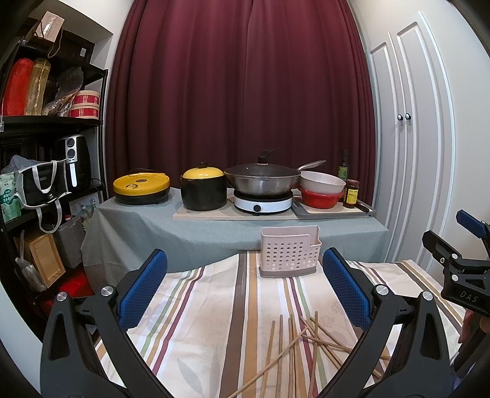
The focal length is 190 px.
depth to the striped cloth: 13.0 inches
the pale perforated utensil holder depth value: 20.7 inches
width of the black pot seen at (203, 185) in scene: 8.0 inches
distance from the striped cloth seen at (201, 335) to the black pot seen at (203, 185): 22.4 inches
